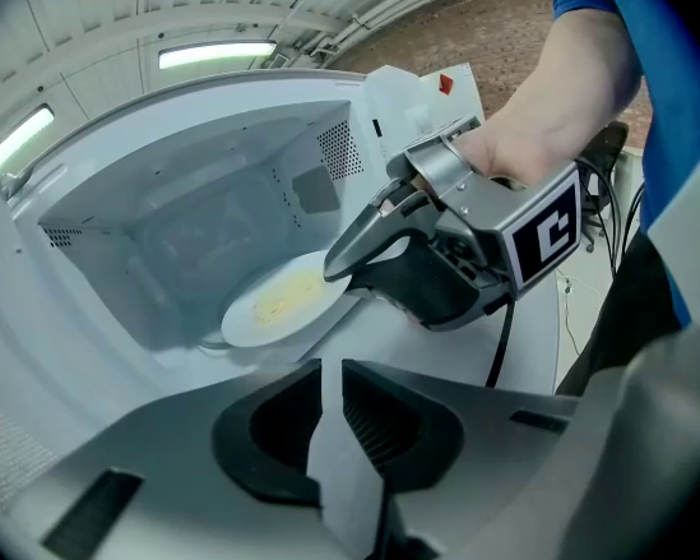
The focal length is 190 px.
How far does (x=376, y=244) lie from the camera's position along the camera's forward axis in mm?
142

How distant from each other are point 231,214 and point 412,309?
35.2 cm

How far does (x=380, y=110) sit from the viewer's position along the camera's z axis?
6.95 inches

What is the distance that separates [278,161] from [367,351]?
1.099 feet

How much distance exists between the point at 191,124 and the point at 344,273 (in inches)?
6.10

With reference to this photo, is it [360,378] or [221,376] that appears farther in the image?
[221,376]

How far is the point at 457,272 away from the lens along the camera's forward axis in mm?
125

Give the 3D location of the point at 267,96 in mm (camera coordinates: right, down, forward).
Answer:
(-58, -136, 99)

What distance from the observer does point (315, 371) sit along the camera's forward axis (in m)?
0.09

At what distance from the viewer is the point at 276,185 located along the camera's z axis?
1.119 ft

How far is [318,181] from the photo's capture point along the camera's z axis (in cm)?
26.5

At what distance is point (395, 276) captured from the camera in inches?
5.98

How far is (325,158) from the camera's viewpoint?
8.99 inches

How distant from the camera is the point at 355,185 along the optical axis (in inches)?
8.99

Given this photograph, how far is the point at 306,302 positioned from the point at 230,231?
275 millimetres

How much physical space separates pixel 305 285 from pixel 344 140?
6.87 inches

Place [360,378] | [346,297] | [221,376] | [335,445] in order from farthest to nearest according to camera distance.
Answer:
1. [346,297]
2. [221,376]
3. [335,445]
4. [360,378]

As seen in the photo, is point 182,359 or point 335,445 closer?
point 335,445

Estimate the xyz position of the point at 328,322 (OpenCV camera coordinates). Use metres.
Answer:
(-0.021, 0.042, 0.187)

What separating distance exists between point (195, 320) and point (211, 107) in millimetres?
265

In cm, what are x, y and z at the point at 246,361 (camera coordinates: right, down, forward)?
(-8.9, 7.3, 14.8)

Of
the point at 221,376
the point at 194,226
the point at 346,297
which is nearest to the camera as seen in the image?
the point at 221,376

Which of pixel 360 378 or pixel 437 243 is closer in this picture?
pixel 360 378
